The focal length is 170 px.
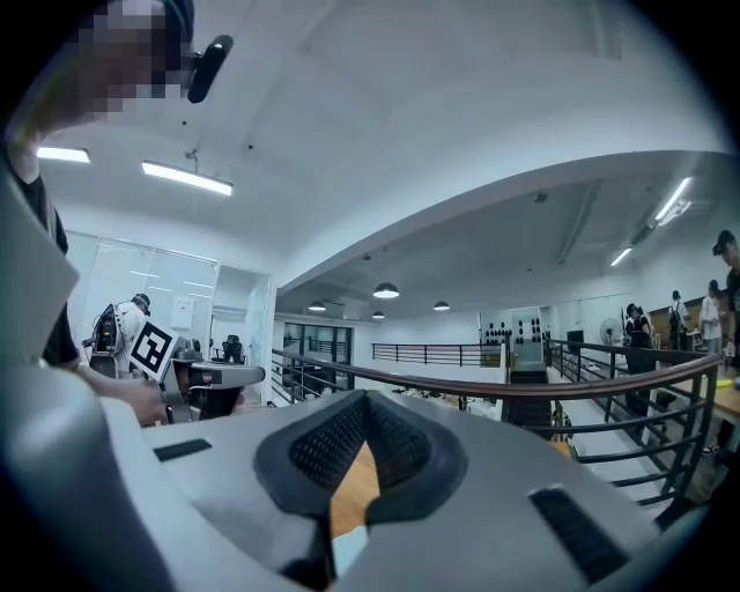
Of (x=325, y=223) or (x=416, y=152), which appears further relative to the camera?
(x=325, y=223)

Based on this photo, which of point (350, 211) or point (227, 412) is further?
point (350, 211)

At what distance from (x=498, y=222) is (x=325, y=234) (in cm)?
325.3

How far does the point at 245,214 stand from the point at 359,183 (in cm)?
231.6

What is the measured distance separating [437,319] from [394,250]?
3514mm

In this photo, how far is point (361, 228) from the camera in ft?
5.229

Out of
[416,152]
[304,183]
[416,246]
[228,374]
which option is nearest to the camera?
[228,374]

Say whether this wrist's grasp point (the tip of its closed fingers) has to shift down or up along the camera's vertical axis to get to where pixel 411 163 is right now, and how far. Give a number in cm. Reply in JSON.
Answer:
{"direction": "up", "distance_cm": 128.9}

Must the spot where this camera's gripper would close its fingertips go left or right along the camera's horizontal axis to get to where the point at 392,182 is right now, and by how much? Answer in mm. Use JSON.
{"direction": "right", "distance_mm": 221}

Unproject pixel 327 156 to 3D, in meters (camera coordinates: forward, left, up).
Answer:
(1.980, 0.573, 2.030)

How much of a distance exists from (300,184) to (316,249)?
1254mm

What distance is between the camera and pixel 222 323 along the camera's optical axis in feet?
13.182

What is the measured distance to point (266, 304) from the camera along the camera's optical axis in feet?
9.202

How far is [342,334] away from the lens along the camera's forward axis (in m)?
7.073

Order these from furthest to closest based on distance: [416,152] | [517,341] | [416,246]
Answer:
[517,341] → [416,246] → [416,152]

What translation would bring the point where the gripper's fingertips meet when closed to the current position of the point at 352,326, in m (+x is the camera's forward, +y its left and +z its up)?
(7.028, 0.696, -0.932)

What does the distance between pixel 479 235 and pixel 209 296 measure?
5.151 metres

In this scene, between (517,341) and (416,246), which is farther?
(517,341)

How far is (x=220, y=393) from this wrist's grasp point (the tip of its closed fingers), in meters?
0.239

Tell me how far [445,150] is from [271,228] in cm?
306.8

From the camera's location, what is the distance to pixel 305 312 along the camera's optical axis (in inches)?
219.27

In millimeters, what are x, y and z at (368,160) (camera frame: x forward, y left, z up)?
(1734, 10, 1689)

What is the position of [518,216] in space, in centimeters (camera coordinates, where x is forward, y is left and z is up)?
(251.6, -282.4, 162.9)

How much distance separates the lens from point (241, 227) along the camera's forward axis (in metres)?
2.535

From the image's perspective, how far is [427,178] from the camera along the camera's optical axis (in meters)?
1.151

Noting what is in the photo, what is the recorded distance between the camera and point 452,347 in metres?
5.789

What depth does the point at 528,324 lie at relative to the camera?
4.757 metres
